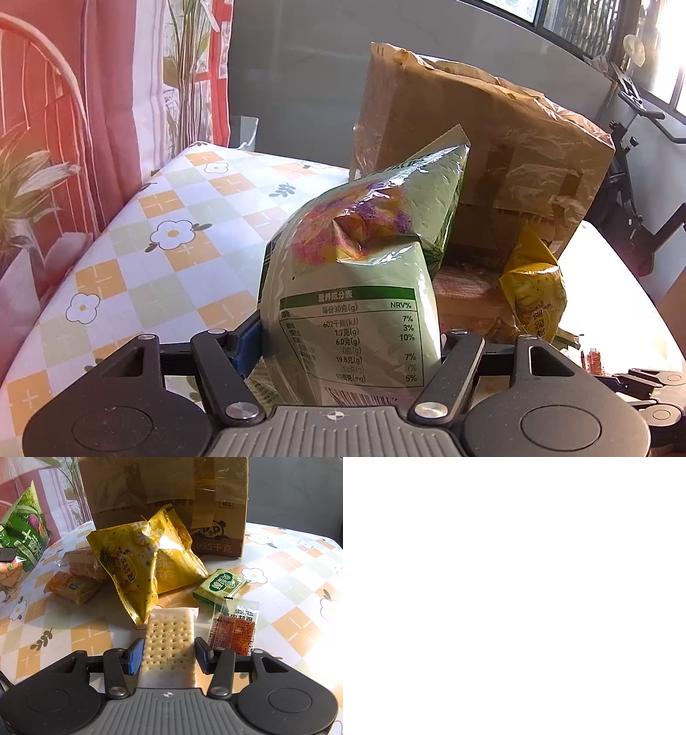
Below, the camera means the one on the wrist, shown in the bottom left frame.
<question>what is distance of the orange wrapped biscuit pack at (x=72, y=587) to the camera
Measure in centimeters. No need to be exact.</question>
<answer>22 centimeters</answer>
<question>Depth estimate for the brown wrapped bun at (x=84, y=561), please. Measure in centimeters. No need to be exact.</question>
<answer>21 centimeters</answer>
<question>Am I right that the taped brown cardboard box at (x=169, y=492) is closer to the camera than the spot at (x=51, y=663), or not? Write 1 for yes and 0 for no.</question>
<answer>0</answer>
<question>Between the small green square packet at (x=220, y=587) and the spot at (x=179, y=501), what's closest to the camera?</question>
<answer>the small green square packet at (x=220, y=587)</answer>
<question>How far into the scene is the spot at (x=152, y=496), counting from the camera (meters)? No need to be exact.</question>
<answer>0.24 meters</answer>
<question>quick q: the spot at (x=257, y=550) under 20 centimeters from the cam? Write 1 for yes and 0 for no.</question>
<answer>0</answer>
